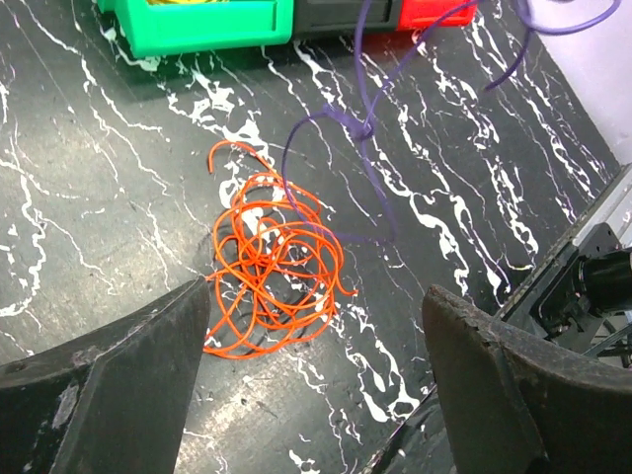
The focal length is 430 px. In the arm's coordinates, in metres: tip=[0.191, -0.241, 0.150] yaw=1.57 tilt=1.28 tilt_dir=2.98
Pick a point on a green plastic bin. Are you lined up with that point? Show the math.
Green plastic bin: at (195, 27)
Spot straight below the gripper: (208, 339)
Gap right in the picture ≈ -0.038 m
Gap up in the picture ≈ 0.192 m
Picture right, in the arm's axes = (cos(yaw), sin(yaw)) = (cos(1.57), sin(1.57)) = (0.001, 1.000)
Picture up, in the arm's axes = (-sin(yaw), cos(yaw)) = (-1.000, 0.001)
Move = gap right * picture right + gap up * picture up = -0.038 * (0.001, 1.000) + 0.192 * (-1.000, 0.001) = (-0.192, -0.038) m
Target = tip + move = (0.191, -0.241) + (-0.192, -0.038) = (-0.001, -0.279) m
Distance to move = sqrt((-0.192)^2 + (-0.038)^2) = 0.196 m
Lined up (within 0.02 m)? 0.196 >= 0.02, so no
